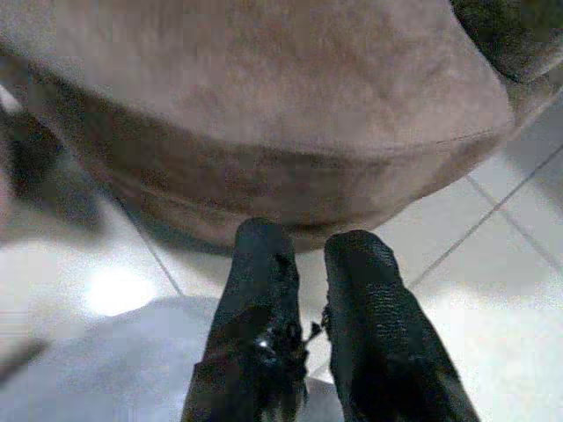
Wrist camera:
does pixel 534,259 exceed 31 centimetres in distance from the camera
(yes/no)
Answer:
yes
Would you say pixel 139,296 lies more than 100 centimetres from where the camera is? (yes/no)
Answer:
no
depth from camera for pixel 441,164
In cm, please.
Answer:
29.2 centimetres
